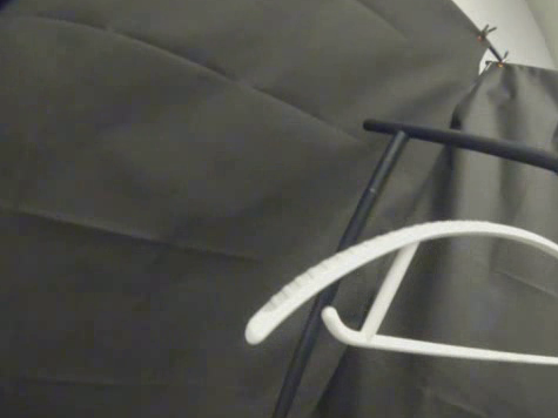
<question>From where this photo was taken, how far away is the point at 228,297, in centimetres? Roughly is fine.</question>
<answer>approximately 79 centimetres</answer>
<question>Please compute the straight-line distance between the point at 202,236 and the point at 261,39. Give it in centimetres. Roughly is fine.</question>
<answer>approximately 49 centimetres</answer>
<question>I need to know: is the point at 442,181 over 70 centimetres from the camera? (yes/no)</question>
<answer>yes</answer>
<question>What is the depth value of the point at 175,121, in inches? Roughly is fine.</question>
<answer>approximately 28 inches</answer>
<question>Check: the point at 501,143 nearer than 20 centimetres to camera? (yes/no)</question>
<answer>no</answer>
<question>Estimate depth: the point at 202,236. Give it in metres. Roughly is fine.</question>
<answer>approximately 0.75 metres</answer>
